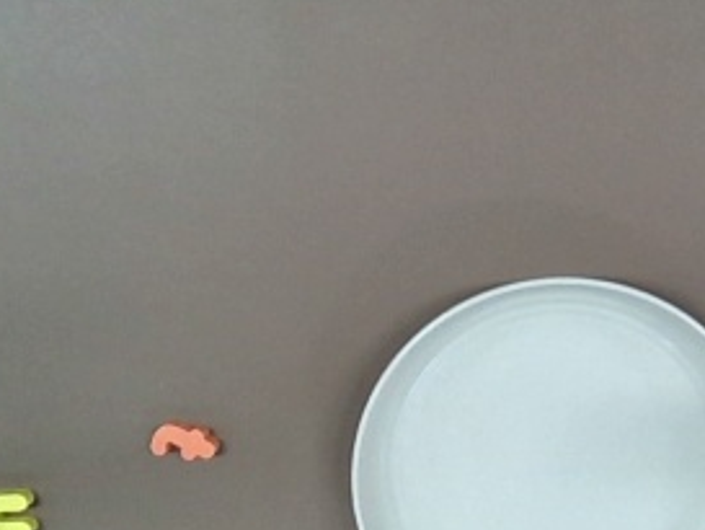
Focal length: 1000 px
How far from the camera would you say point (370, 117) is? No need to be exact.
Around 19 inches.

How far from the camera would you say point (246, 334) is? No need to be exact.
Around 20 inches.

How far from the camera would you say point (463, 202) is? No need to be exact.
Around 19 inches.

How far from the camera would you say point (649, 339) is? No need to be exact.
Around 18 inches.

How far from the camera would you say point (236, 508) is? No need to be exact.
Around 20 inches.

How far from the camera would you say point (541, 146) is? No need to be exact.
Around 18 inches.

